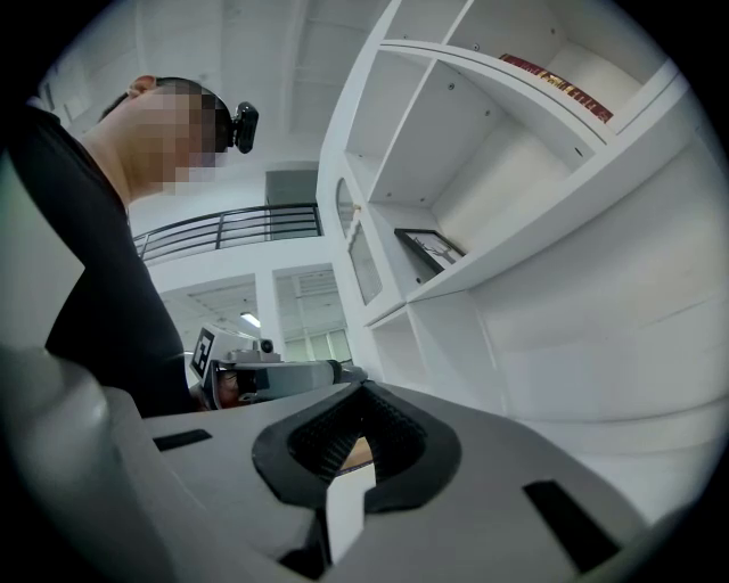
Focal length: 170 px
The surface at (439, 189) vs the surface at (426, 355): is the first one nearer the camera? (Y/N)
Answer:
N
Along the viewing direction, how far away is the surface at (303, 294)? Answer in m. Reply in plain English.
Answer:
About 3.11 m.
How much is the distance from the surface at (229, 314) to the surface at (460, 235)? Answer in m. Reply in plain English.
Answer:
Around 3.81 m.
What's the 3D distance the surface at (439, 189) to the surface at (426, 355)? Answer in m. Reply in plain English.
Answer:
Approximately 0.50 m.
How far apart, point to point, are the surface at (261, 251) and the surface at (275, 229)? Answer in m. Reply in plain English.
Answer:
roughly 0.64 m
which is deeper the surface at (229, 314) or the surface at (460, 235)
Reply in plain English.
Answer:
It's the surface at (229, 314).
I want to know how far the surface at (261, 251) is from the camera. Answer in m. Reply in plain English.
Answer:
Roughly 1.92 m.
